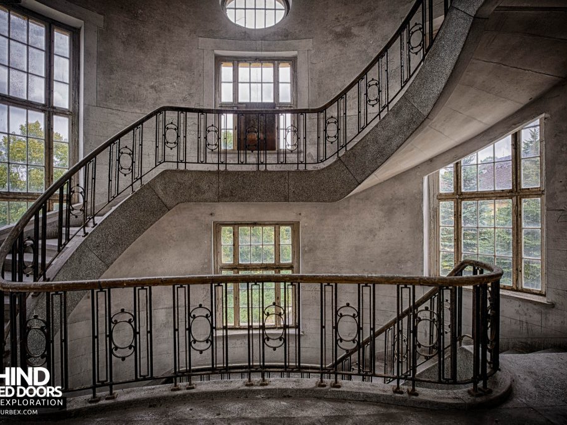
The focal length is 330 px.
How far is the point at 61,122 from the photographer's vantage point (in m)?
4.93

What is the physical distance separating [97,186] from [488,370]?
5366mm

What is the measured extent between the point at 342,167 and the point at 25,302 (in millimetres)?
3138

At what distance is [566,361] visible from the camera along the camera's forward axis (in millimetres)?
2904

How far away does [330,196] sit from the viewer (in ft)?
12.9

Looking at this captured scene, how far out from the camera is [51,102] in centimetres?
483

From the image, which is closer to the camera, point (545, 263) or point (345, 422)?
point (345, 422)

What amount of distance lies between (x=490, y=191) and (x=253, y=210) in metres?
3.72

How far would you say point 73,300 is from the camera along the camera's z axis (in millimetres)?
3353

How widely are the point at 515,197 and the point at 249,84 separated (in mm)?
4615

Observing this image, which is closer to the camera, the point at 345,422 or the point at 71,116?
the point at 345,422

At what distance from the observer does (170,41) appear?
551 centimetres

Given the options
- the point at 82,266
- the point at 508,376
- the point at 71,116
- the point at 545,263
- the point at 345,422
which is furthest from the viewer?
the point at 71,116

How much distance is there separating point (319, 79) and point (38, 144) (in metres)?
4.55

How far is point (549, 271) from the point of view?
13.4ft

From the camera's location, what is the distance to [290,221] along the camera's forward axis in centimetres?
559

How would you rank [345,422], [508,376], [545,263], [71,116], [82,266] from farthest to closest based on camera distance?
[71,116]
[545,263]
[82,266]
[508,376]
[345,422]

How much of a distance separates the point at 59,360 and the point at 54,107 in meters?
3.64

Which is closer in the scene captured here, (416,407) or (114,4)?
(416,407)

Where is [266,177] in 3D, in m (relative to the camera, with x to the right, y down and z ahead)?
(-0.21, -0.43, 4.00)

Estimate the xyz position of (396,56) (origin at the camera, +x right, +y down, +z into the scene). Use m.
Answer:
(1.78, -2.47, 5.22)

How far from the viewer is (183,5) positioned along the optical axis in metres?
5.56

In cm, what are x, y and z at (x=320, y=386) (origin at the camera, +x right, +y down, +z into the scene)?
(26, 122, 230)
